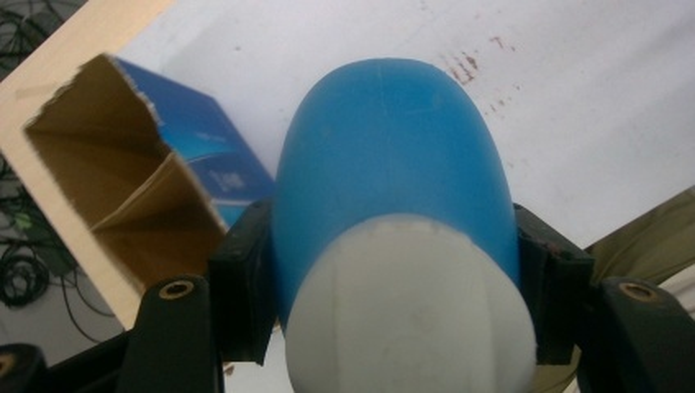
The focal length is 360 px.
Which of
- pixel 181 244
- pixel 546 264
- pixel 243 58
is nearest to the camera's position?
pixel 546 264

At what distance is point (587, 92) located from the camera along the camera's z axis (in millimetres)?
371

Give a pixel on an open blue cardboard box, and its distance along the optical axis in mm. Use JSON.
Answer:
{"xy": [115, 172], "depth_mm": 347}

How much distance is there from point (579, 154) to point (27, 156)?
0.707m

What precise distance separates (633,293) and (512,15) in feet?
1.288

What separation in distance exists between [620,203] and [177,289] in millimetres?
447

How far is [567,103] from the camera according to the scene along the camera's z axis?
0.375 meters

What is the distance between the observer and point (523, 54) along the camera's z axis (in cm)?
37.7

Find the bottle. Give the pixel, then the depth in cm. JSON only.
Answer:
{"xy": [386, 172], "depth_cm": 7.0}

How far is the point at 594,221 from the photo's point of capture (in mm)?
382

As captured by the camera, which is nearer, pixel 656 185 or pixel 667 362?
pixel 667 362

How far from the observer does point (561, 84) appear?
14.72 inches

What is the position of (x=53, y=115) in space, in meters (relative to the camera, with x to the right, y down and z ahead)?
(-0.242, -0.067, 0.290)

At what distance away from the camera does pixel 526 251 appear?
7.9 centimetres

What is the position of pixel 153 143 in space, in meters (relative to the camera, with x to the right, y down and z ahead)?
(-0.237, -0.066, 0.431)

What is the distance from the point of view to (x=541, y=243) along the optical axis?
0.248 ft

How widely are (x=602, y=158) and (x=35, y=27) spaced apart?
1582 mm

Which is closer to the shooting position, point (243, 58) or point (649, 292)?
point (649, 292)

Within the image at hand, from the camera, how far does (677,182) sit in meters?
0.368
